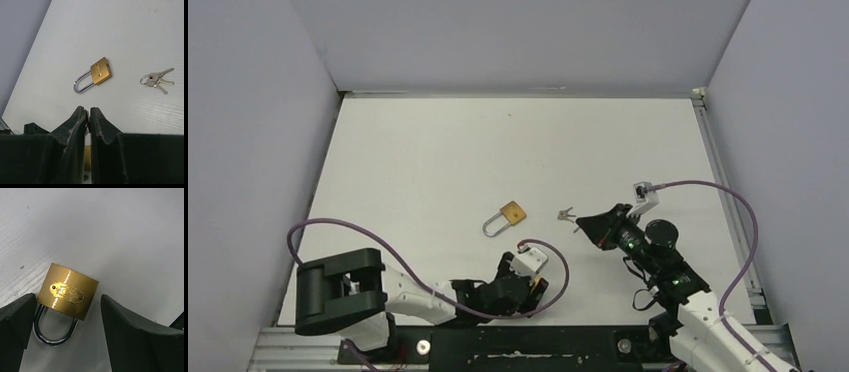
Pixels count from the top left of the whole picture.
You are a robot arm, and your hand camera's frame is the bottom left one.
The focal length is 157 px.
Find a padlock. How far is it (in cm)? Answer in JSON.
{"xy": [68, 290], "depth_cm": 13.4}
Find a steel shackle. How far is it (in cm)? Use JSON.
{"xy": [51, 330], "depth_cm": 15.2}
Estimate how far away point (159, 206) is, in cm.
17.1
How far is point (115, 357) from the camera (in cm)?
9.6
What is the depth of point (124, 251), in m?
0.164
